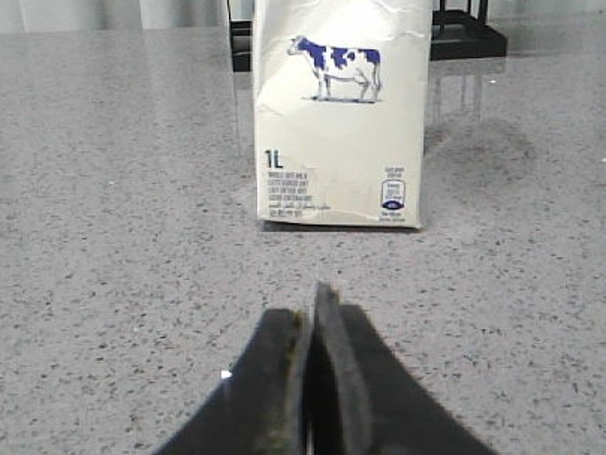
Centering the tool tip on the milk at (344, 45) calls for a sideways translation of 2 cm right.
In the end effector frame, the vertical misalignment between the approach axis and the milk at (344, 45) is 2 cm up.
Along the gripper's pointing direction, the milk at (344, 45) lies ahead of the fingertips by 20 cm.
